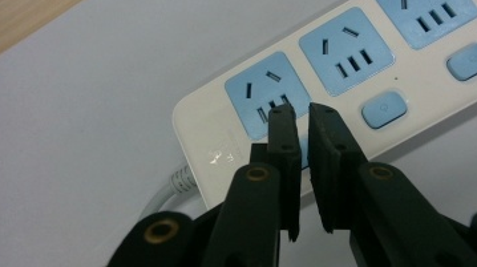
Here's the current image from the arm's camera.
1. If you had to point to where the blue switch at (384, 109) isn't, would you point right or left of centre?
Left
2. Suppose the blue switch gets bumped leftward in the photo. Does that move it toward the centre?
Yes
